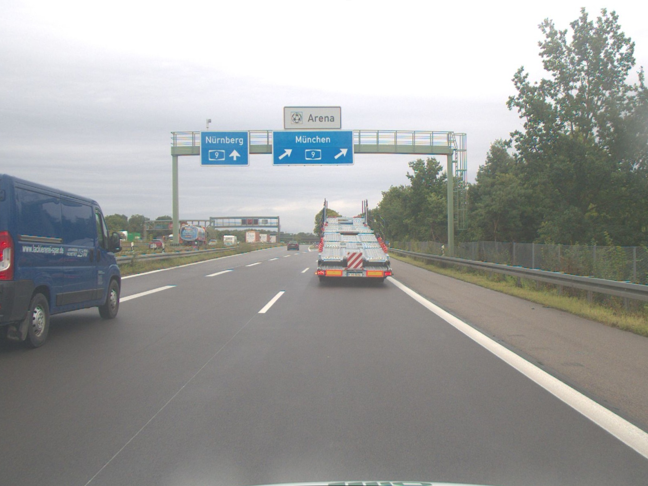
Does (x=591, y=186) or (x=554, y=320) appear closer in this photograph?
(x=554, y=320)

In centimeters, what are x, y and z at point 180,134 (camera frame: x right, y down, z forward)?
(-979, -708, 4496)

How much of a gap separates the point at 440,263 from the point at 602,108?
11.7 meters

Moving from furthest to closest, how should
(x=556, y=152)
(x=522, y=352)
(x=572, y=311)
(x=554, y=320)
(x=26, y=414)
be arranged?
(x=556, y=152), (x=572, y=311), (x=554, y=320), (x=522, y=352), (x=26, y=414)

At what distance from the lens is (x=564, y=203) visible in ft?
94.9

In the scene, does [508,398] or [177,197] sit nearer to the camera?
[508,398]

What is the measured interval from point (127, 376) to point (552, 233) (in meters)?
23.7

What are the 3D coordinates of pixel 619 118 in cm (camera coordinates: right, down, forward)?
(1251, -503, 2732)

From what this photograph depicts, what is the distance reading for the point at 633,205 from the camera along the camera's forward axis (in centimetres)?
3152

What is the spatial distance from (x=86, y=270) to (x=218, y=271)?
64.3 ft

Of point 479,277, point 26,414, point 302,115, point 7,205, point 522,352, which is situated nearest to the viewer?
point 26,414

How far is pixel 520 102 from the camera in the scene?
28423 mm

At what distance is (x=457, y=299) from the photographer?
56.8ft

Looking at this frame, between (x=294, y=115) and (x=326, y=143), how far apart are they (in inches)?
111

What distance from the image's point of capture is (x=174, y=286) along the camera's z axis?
20681 millimetres

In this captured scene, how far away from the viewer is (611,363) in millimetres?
8210

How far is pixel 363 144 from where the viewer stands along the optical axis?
44.5 metres

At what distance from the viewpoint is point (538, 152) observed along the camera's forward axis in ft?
97.4

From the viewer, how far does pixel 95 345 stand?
9339mm

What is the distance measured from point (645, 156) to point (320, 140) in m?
21.3

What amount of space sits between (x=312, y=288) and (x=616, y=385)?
14.4 meters

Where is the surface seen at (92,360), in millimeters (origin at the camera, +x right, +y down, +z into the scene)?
(-2908, 1405, 8325)

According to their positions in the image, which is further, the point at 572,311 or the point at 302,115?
the point at 302,115
